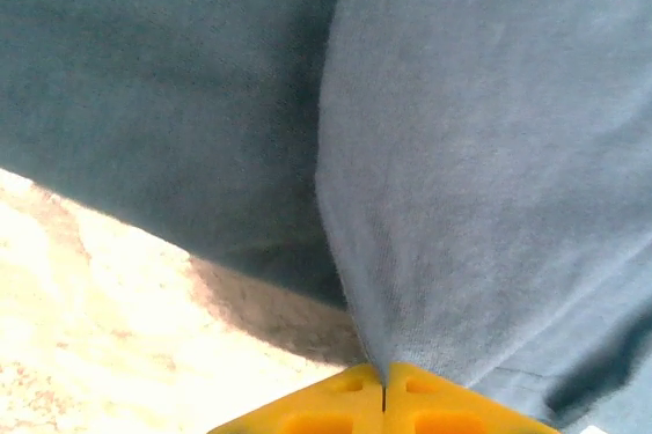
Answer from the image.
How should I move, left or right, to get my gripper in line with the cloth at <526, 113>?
Right.
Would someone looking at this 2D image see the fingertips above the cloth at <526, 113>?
No.
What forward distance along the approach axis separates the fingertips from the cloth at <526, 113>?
5.0 cm.
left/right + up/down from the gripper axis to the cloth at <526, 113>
Right: 3.7 cm, up: 4.6 cm.
